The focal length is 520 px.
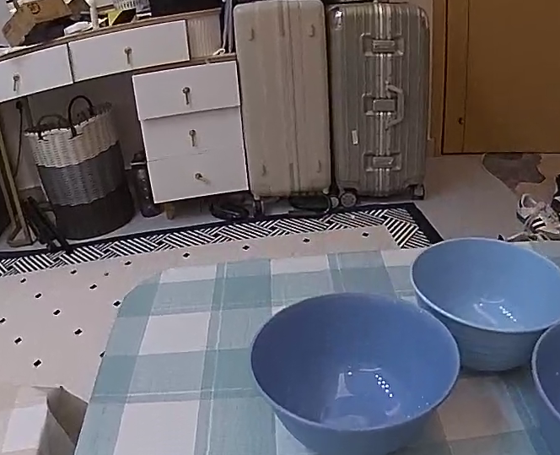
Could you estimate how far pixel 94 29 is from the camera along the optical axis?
1.93 metres

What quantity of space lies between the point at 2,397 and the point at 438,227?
1829mm

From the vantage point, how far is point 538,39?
253.8 cm

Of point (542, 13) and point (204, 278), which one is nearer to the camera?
point (204, 278)

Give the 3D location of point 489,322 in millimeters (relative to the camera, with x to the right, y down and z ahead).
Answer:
(279, 119, 640)

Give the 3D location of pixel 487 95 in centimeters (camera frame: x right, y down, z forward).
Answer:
(114.6, -78.2, 270.1)

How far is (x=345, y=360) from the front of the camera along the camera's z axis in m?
0.58

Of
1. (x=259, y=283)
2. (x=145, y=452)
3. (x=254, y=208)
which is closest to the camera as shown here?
(x=145, y=452)

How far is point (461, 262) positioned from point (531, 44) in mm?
2468

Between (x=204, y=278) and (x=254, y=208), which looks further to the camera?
(x=254, y=208)

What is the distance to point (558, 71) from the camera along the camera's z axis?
8.714 feet

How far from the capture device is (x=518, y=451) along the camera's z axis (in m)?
0.48

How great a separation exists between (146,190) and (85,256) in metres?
0.45

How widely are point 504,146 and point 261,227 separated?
1.61 meters

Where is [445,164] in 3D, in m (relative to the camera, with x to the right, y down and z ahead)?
(0.938, -0.386, 2.859)

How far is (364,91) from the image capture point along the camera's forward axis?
83.79 inches

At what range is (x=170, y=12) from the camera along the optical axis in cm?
197.2

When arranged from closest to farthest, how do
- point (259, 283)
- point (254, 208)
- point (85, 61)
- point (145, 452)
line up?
1. point (145, 452)
2. point (259, 283)
3. point (85, 61)
4. point (254, 208)

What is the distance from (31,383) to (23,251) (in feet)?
3.28

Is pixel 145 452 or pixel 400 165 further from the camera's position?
pixel 400 165

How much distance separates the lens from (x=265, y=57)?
2036 mm

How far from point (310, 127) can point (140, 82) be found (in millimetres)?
738

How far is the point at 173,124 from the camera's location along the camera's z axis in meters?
2.12
